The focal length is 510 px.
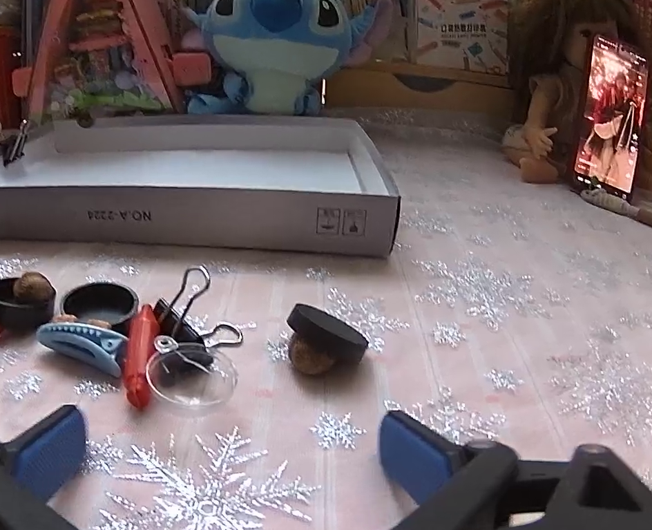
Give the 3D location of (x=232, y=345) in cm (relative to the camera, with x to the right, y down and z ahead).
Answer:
(-3.7, 3.2, 20.4)

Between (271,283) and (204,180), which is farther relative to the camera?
(204,180)

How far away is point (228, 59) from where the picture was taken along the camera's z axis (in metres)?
0.475

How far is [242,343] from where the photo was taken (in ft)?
0.676

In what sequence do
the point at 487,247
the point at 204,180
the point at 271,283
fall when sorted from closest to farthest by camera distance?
the point at 271,283
the point at 487,247
the point at 204,180

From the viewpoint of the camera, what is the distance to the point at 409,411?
0.180 meters

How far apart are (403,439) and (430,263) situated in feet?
0.555

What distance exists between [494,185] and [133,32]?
0.364 m

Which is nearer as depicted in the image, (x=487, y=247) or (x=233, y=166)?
(x=487, y=247)

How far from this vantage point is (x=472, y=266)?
0.289m

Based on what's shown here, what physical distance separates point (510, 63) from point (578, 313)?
39.0 centimetres

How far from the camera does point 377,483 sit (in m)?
0.149

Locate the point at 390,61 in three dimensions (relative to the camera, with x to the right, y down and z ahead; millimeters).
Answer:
(83, -239, 577)

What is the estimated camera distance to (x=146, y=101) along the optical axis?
1.568 ft

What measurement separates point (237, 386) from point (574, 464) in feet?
0.419

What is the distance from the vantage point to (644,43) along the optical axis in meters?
0.452

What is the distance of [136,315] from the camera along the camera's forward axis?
0.193 metres

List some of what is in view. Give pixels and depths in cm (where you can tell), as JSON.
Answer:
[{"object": "doll", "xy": [562, 78], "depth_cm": 49.6}, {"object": "Stitch plush", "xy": [272, 36], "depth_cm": 44.8}, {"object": "clear dome", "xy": [193, 379]}]
